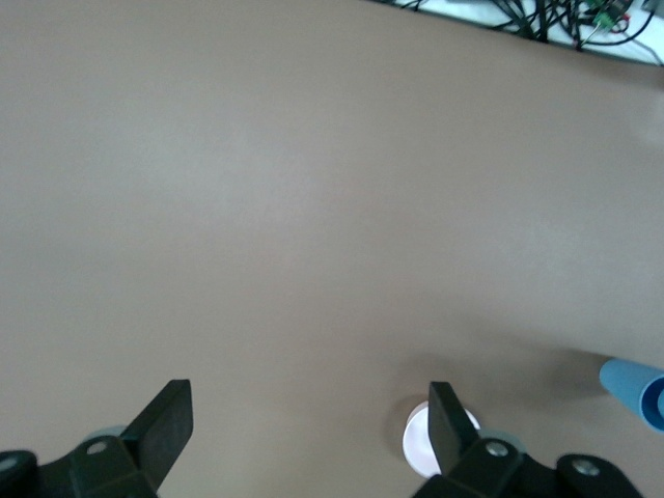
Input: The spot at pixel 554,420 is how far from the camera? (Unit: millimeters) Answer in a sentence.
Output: In this image, the depth of the spot at pixel 554,420 is roughly 642 millimetres.
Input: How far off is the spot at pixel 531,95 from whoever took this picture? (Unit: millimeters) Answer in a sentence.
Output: Relative to the camera, the spot at pixel 531,95 sits at a depth of 622 millimetres.
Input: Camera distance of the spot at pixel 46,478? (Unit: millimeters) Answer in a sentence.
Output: Along the camera's viewing axis, the spot at pixel 46,478 is 100 millimetres out.
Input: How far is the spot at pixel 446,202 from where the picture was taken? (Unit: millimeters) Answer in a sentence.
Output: From where the picture was taken, the spot at pixel 446,202 is about 633 millimetres away.
